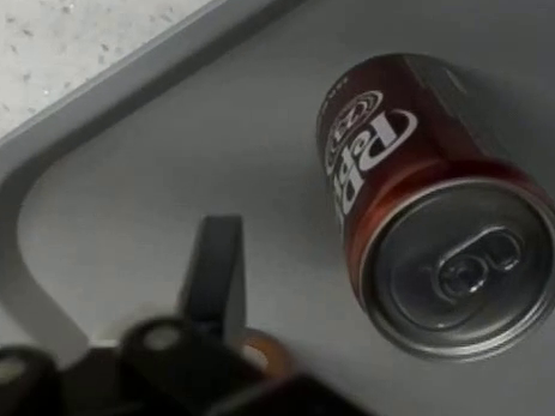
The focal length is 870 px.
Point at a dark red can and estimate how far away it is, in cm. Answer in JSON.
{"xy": [447, 215], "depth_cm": 21.7}
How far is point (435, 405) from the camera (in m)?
0.371
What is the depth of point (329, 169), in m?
0.274
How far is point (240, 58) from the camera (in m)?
0.304
